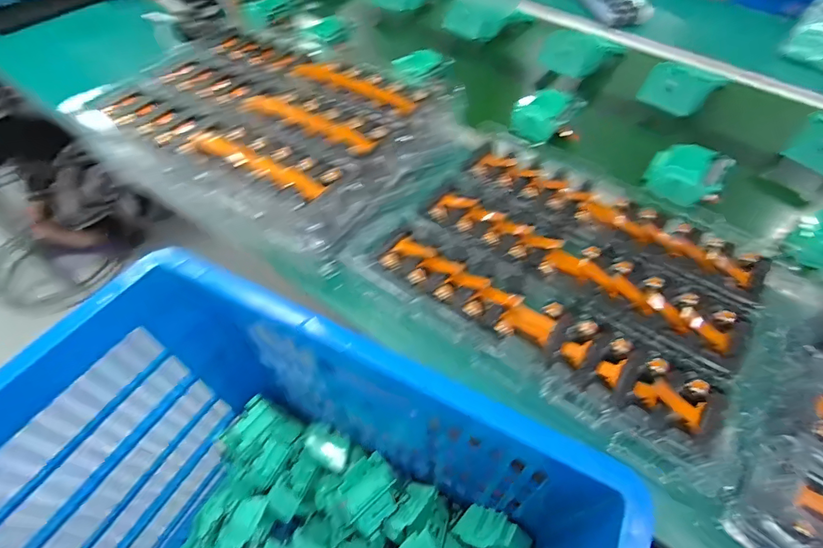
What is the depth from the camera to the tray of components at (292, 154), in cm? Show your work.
Edges: (69, 111), (465, 147)
Actual size parallel to the image plane ≈ 48.8 cm
Apparent size = √((465 - 69)² + (147 - 111)²) = 398 px
Focal length ≈ 410 px
Depth = focal length · actual size / apparent size = 410 · 48.8 / 398 = 50.3 cm
